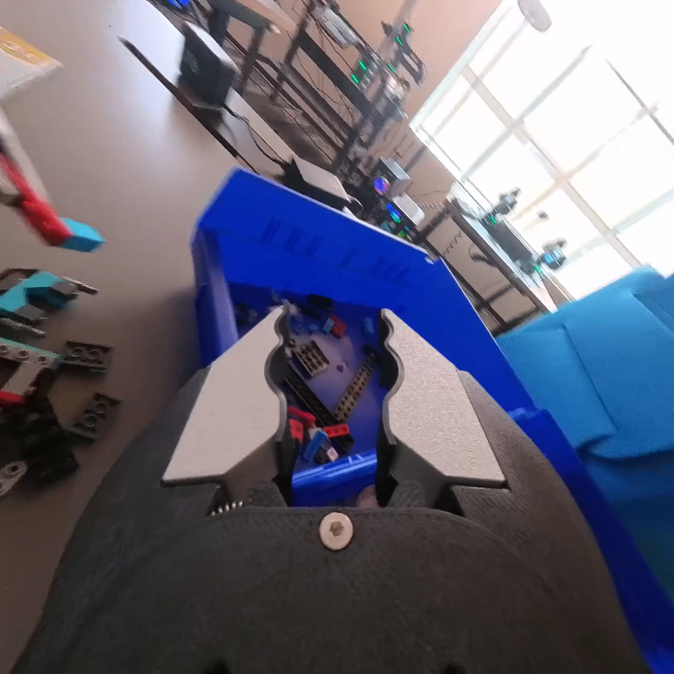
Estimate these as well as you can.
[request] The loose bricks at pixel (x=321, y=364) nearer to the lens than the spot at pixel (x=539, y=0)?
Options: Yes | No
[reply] Yes
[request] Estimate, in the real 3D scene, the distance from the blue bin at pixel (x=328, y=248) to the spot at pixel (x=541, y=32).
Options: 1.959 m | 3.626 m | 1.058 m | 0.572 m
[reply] 3.626 m
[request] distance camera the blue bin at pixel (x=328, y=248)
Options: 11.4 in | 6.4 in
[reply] 11.4 in
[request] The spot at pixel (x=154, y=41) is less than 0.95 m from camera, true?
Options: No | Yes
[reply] Yes
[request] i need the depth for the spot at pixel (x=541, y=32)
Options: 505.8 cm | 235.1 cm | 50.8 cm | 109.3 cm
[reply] 235.1 cm
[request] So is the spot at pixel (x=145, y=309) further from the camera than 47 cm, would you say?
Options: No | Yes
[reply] No
